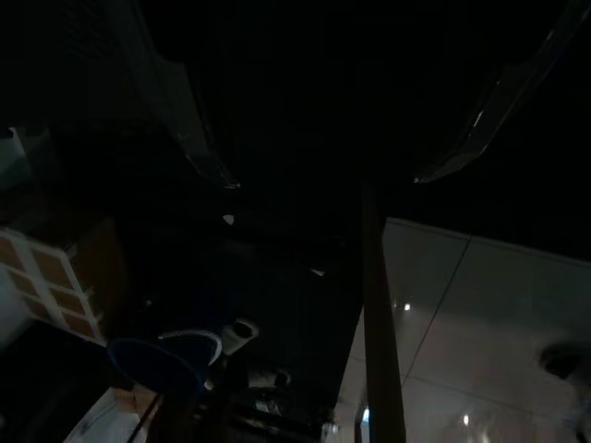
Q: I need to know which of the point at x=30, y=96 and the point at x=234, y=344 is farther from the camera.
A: point at x=234, y=344
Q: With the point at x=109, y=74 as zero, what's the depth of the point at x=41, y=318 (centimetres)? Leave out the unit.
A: 28.4
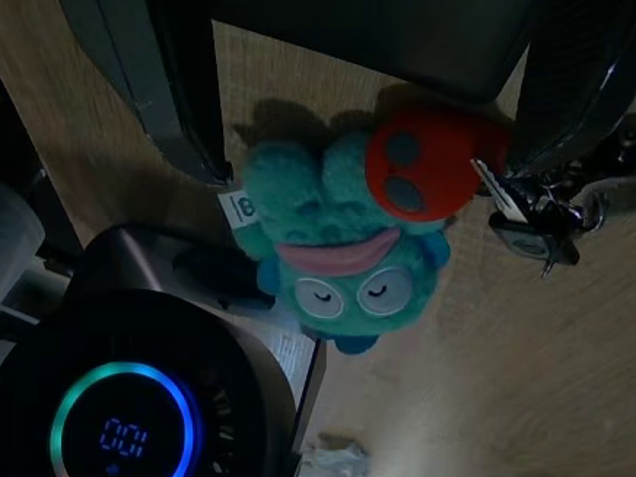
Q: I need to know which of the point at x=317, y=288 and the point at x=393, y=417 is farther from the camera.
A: point at x=393, y=417
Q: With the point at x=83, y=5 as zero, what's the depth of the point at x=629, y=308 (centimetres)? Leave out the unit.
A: 17.8
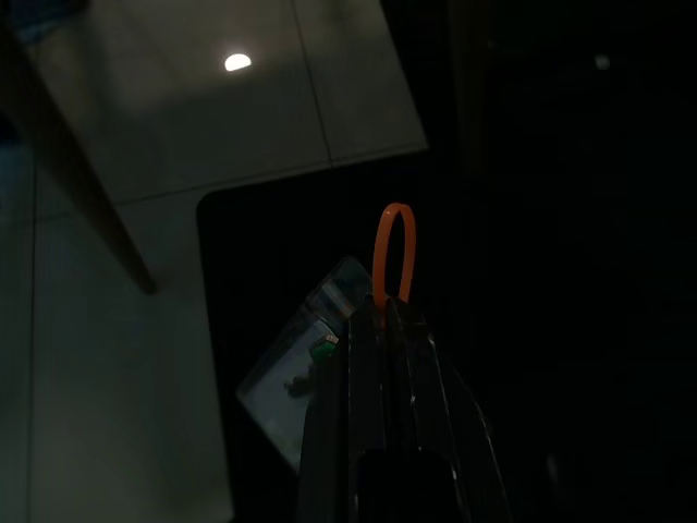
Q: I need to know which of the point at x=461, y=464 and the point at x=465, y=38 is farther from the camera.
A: point at x=465, y=38
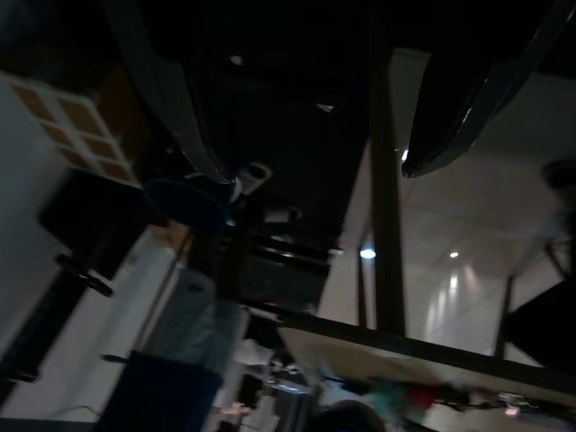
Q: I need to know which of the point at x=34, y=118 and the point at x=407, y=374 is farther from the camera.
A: point at x=34, y=118
